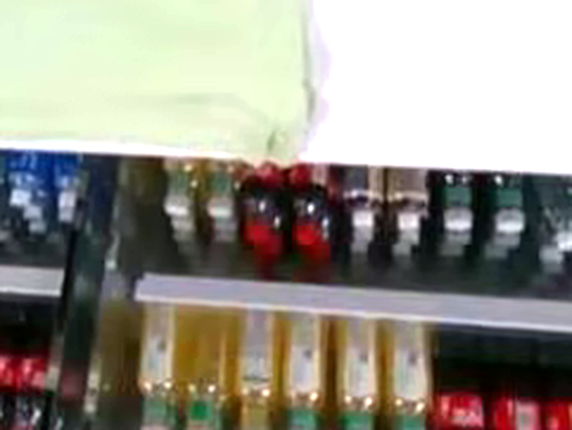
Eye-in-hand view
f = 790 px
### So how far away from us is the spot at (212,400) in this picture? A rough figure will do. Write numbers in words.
forty-seven inches

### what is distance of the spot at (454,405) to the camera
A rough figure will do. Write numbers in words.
forty-five inches

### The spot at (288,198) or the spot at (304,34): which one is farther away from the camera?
the spot at (288,198)

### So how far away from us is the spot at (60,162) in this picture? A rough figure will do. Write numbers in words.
fifty inches

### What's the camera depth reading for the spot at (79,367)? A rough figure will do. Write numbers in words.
forty-two inches

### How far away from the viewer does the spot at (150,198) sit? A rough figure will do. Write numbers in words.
fifty inches

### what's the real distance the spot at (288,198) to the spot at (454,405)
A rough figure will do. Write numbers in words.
fifteen inches

